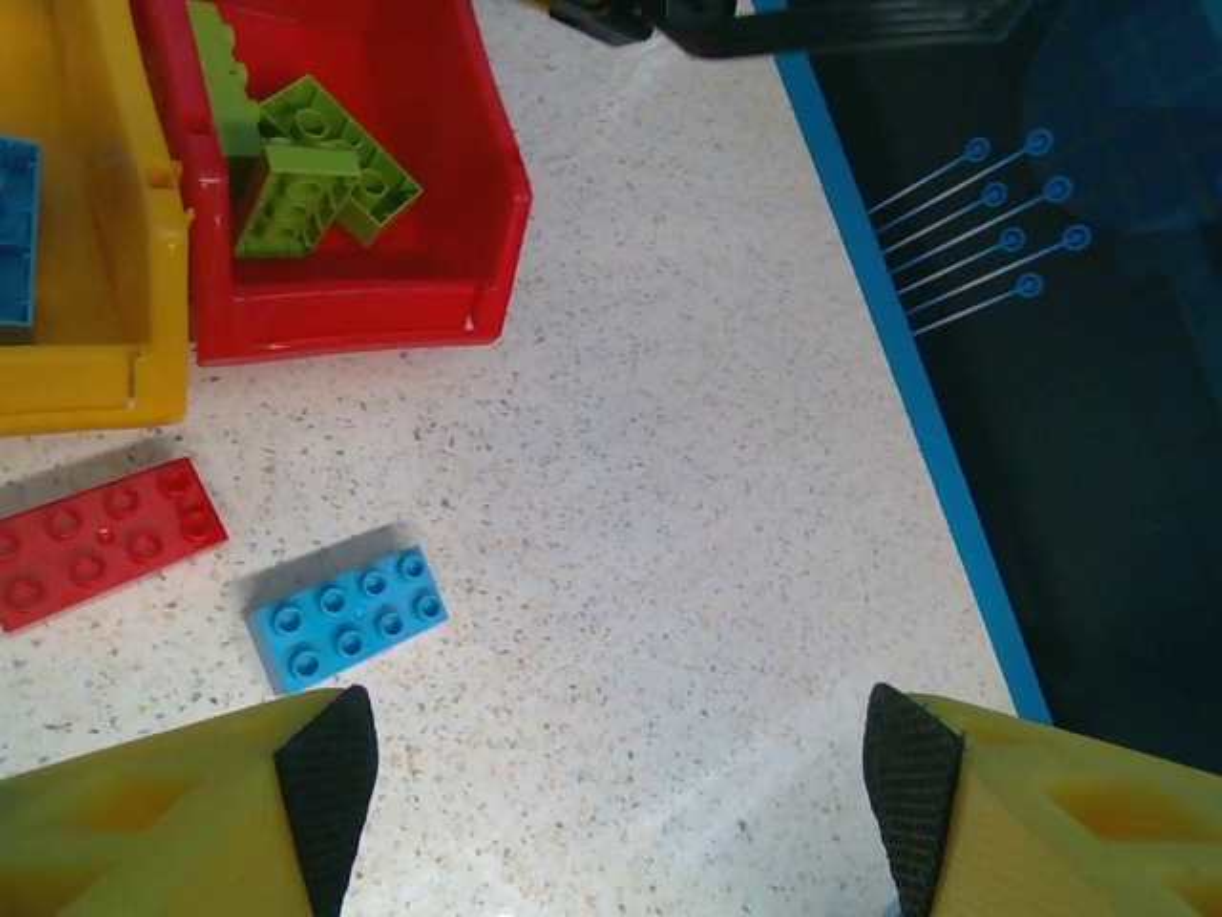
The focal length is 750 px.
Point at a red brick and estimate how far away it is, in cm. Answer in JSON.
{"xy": [96, 541], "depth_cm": 22.6}
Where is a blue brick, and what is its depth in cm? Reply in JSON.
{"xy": [350, 616], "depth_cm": 26.6}
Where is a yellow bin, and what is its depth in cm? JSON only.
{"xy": [77, 383], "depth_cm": 21.7}
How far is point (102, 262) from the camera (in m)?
0.260
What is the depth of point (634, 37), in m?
0.215
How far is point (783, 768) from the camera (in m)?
0.396
